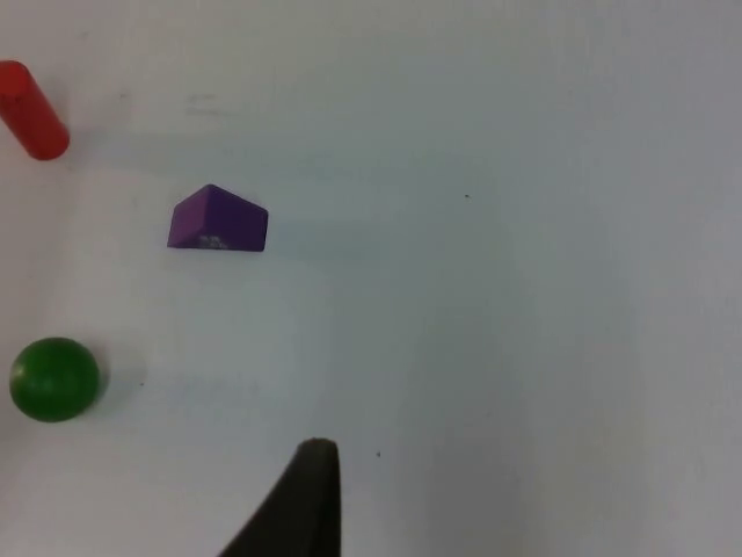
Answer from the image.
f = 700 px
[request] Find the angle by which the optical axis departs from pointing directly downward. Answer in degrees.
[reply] 25°.
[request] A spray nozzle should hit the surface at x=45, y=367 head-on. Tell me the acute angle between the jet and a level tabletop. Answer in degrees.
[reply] 77°.
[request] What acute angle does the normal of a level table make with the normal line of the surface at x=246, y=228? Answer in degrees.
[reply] 51°.
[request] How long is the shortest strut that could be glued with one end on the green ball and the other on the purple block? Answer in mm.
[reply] 80 mm.
